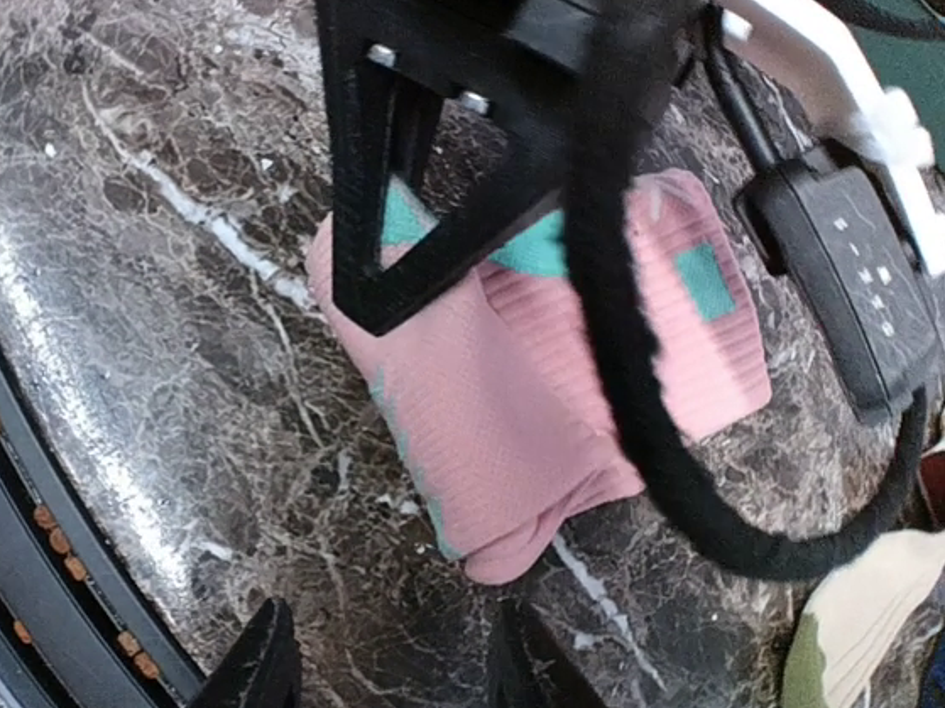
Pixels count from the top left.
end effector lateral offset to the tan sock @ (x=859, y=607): right by 224 mm
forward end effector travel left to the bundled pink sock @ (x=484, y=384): 47 mm
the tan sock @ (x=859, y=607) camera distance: 197 mm
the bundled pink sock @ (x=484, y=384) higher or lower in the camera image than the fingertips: higher
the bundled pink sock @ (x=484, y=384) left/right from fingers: right by 19 mm
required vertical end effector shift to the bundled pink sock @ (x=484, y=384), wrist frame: up by 28 mm
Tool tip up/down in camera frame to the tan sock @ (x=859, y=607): down
